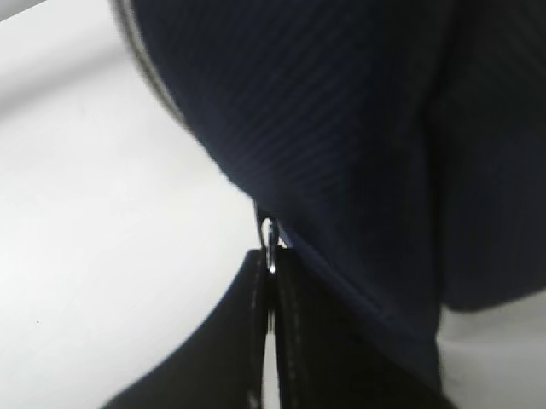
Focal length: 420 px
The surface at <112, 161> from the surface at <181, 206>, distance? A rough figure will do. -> 8 centimeters
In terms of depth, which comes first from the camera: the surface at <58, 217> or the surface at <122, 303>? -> the surface at <122, 303>
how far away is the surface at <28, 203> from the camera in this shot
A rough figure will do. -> 31 centimeters
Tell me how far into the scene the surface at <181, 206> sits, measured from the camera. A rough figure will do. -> 27 centimeters
